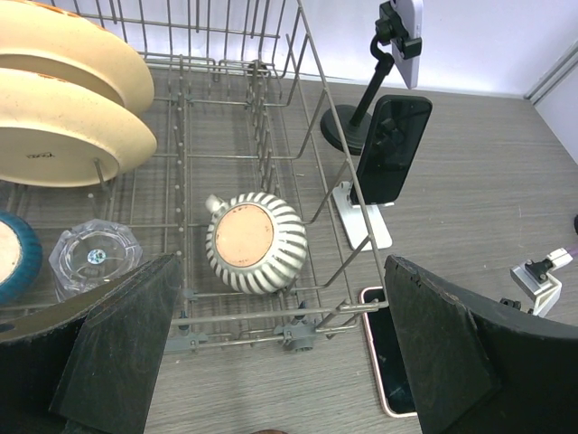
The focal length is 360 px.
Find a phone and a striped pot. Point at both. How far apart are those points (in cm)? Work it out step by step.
Phone: pixel (400, 117), depth ≈ 41.4 cm
Striped pot: pixel (256, 244), depth ≈ 32.0 cm
Offset in the image plane ≈ 21.3 cm
Depth offset = 41.4 − 32.0 = 9.4 cm
Distance = √(offset in the image plane² + depth offset²) = √(21.3² + 9.4²) = 23.3 cm
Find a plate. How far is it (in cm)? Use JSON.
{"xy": [45, 40], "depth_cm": 30.4}
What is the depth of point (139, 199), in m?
0.459
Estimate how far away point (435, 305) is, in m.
0.101
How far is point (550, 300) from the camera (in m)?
0.381
